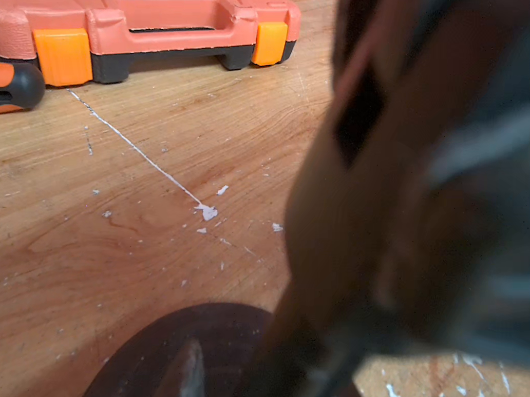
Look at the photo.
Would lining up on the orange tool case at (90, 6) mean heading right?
no
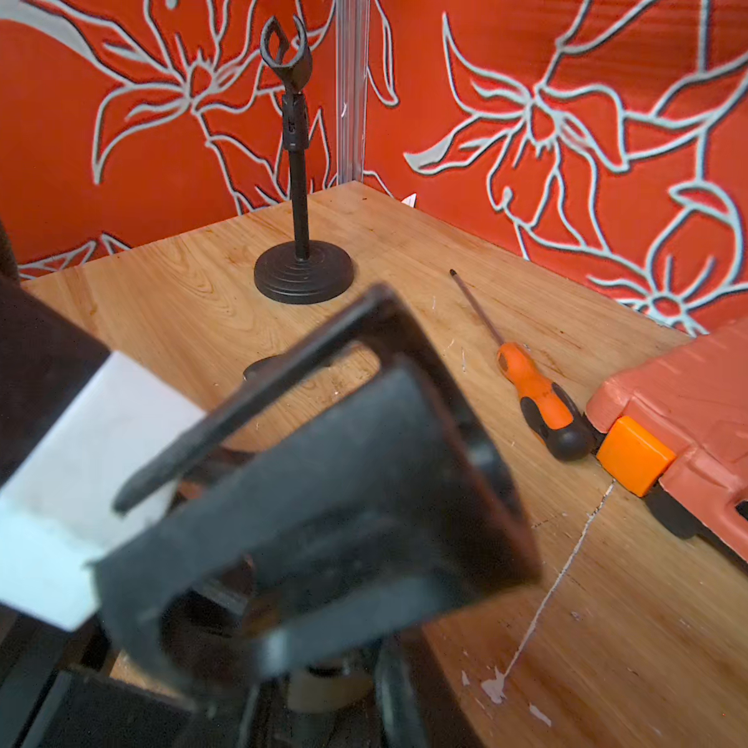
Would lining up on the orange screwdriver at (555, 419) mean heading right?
yes
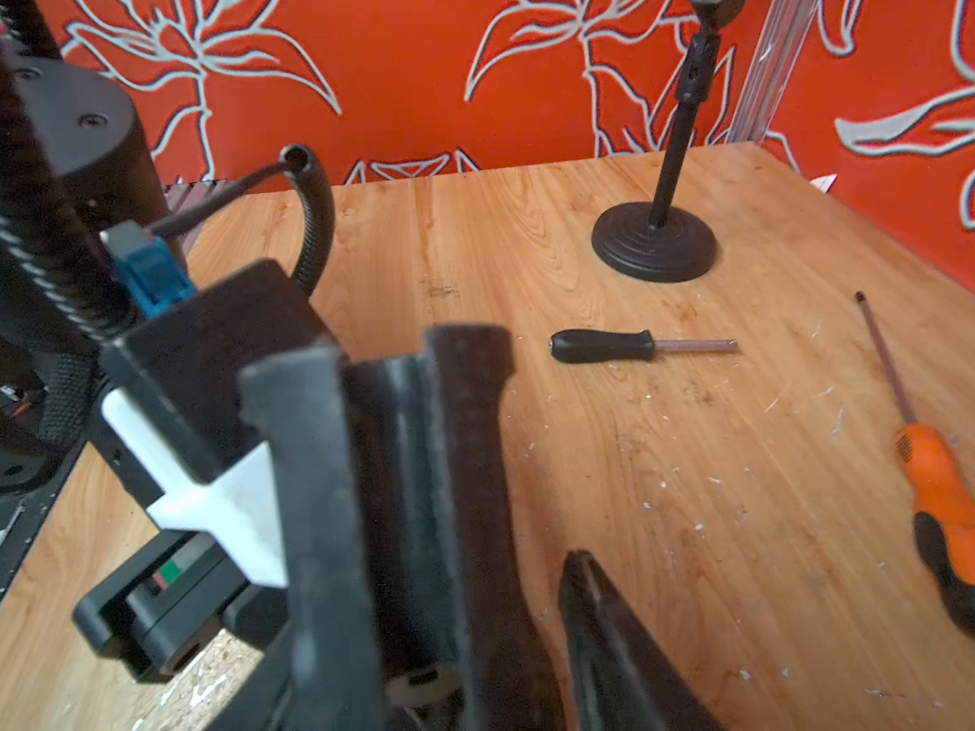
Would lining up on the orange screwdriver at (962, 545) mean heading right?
yes
